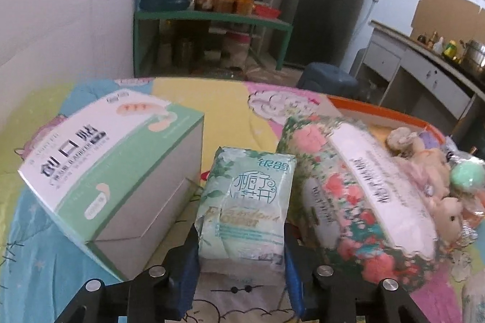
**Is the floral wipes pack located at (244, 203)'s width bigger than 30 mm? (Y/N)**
Y

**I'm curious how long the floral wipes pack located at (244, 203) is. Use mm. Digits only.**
73

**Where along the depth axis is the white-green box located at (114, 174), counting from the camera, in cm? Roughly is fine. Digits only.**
8

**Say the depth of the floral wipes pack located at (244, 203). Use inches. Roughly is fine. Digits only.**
4

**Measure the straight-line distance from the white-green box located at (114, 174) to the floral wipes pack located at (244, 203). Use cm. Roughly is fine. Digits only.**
6

